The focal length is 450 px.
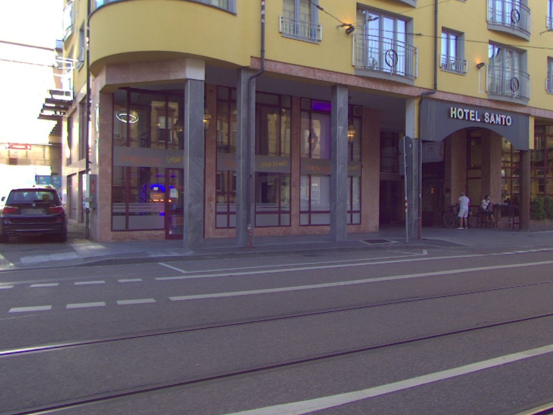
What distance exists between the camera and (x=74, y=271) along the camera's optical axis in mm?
9025

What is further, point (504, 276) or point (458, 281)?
point (504, 276)

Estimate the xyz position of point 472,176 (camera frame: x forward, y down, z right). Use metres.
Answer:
(24.25, -1.59, 10.36)

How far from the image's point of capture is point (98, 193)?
13296 mm

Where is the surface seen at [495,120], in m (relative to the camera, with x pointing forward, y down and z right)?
(19.00, -3.49, 9.10)

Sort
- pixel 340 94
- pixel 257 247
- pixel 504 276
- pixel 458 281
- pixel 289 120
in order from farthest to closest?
pixel 289 120
pixel 340 94
pixel 257 247
pixel 504 276
pixel 458 281

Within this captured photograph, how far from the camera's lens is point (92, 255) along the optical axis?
10.5m

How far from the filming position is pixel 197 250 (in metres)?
11.6

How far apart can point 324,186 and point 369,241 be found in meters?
3.98

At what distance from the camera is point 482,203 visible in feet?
73.7

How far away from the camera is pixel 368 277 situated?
840 cm

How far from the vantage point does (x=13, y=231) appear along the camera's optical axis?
1223 centimetres

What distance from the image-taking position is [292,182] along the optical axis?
1706 cm

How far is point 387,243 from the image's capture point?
1467cm

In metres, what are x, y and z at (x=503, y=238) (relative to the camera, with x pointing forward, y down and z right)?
(16.53, 1.07, 8.15)

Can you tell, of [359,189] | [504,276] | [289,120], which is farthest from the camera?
[359,189]

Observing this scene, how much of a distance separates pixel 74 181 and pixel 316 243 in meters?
9.88

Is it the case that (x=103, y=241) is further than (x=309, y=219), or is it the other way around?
(x=309, y=219)

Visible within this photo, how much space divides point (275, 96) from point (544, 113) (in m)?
12.6

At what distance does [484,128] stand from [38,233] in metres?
20.4

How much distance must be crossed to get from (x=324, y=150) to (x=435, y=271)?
9.57 metres

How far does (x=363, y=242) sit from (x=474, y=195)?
12.7 metres

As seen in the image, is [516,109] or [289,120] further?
[516,109]
